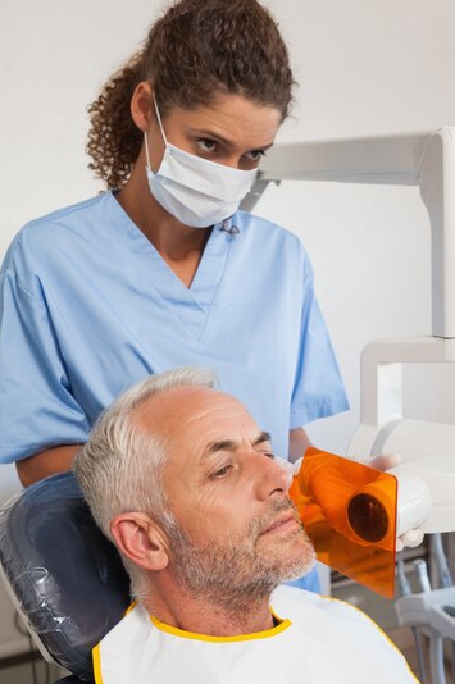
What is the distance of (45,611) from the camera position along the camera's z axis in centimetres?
103

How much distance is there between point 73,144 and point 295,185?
702mm

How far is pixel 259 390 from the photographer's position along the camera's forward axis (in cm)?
145

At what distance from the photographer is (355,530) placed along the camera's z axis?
3.05 feet

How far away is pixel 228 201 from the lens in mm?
1356

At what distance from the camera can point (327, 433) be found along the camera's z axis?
2653 millimetres

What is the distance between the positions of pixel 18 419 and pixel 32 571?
343 mm

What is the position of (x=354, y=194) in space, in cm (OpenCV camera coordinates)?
(41, -48, 264)

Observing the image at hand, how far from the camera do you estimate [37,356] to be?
4.41 feet

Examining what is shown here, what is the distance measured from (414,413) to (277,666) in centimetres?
183

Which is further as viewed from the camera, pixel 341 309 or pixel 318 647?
pixel 341 309

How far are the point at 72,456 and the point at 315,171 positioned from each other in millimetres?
602

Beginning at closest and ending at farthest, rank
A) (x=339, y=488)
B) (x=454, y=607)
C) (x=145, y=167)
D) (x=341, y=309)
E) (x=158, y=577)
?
(x=339, y=488), (x=158, y=577), (x=145, y=167), (x=454, y=607), (x=341, y=309)

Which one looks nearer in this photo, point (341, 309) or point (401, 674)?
point (401, 674)

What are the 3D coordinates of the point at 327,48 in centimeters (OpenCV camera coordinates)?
(31, -92, 254)

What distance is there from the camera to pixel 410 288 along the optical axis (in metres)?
2.80

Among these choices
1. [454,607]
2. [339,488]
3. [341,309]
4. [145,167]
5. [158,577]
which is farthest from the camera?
[341,309]

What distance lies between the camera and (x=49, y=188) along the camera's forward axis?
7.13 feet

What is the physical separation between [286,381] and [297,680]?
55cm

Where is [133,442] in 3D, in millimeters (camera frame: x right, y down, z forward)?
(-135, 146, 1174)

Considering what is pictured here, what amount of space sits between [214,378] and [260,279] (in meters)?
0.28

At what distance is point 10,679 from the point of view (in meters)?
2.30

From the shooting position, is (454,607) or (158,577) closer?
(158,577)
